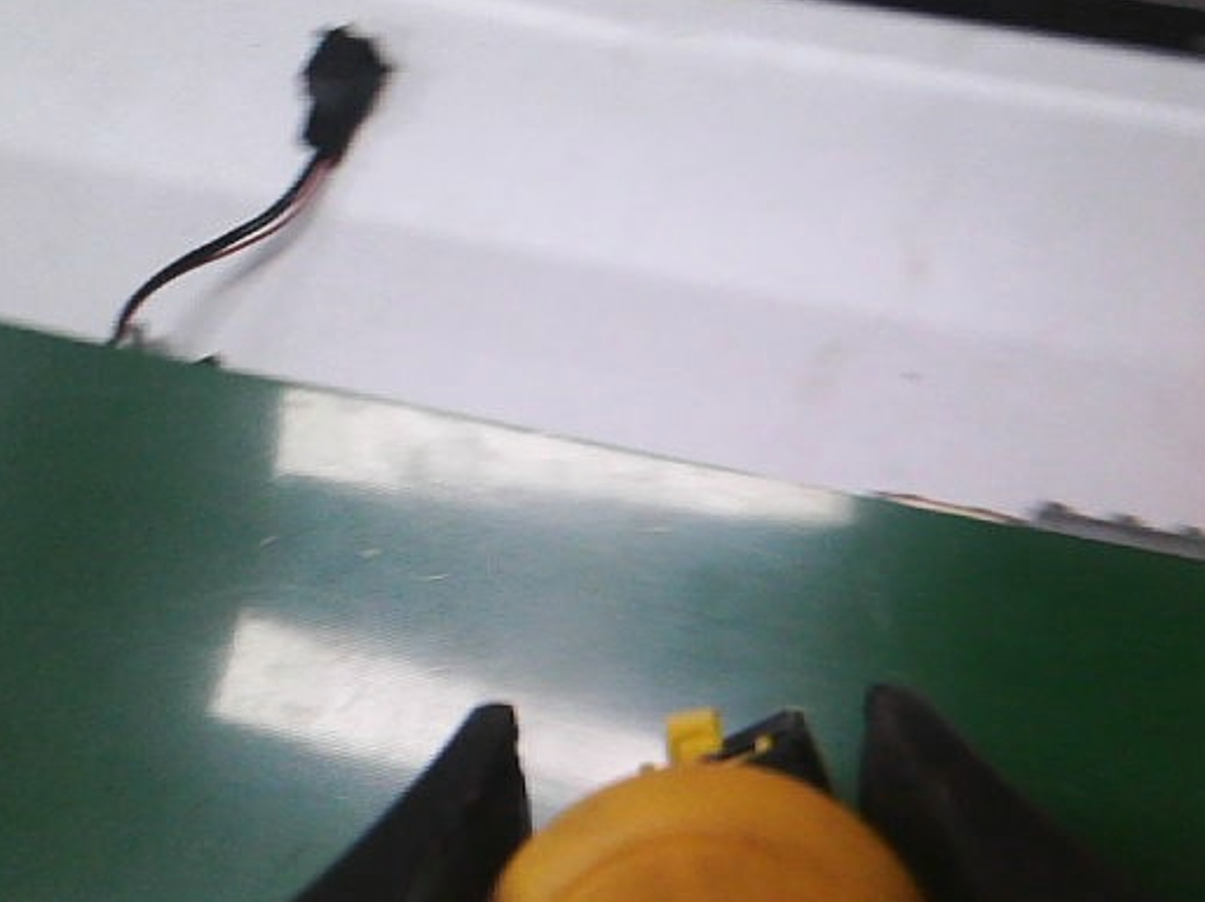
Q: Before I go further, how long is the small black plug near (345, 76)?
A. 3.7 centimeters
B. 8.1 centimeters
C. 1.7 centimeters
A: A
